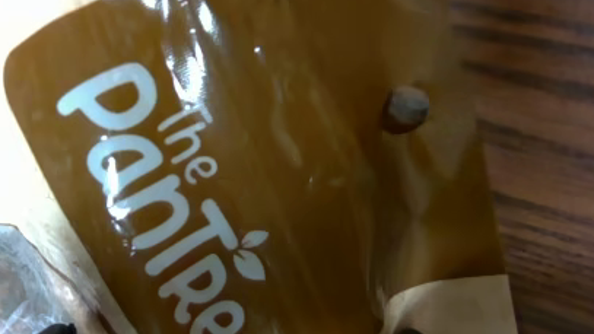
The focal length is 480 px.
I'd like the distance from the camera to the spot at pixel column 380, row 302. roughly 9.0 cm
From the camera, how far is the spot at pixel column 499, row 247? roughly 8.6 cm
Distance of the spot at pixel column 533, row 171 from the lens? roughly 8.0 cm
